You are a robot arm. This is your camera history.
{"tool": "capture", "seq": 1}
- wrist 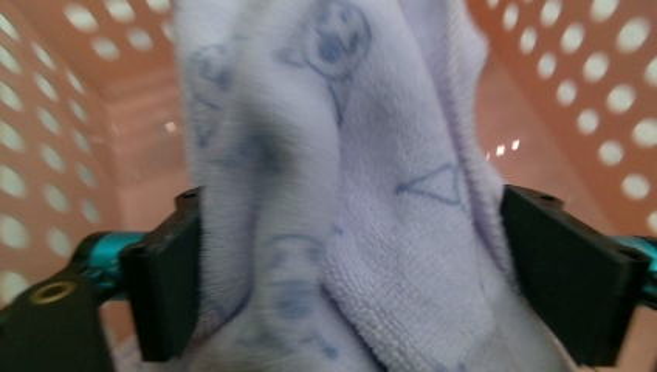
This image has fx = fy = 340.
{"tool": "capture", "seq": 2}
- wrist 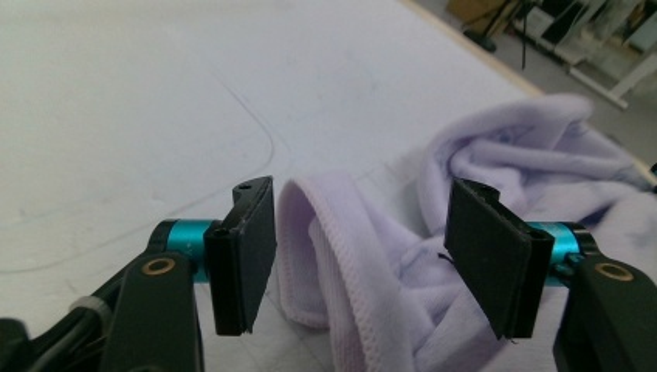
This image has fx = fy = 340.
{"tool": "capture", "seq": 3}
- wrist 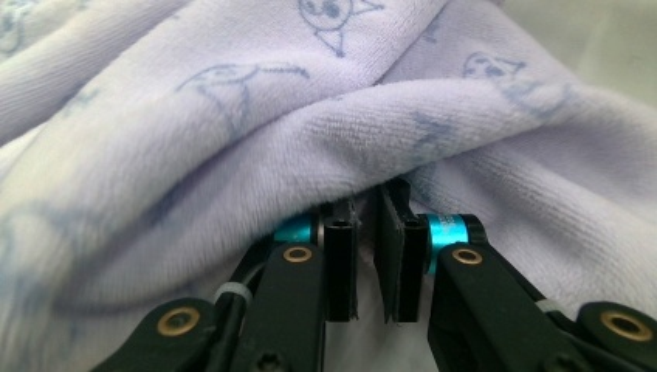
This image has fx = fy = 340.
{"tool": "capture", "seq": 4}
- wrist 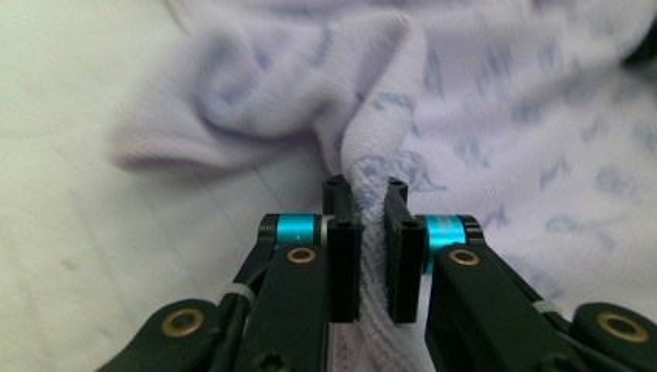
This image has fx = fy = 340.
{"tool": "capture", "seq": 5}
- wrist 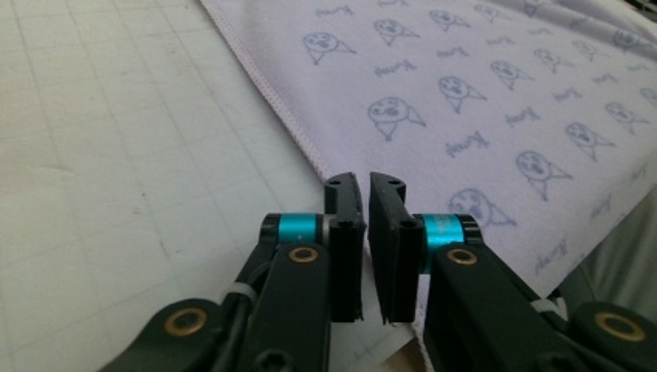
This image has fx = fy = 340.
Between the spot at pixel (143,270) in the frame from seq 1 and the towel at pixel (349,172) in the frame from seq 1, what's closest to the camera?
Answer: spot at pixel (143,270) in the frame from seq 1
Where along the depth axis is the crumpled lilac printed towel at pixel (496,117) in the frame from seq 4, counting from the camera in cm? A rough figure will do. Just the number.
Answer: 16
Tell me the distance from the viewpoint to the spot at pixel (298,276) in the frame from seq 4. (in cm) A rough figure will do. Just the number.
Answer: 6
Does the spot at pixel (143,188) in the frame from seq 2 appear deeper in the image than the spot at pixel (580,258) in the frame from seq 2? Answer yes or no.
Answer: Yes
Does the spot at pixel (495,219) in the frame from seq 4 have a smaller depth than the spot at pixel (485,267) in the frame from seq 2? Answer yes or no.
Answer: No
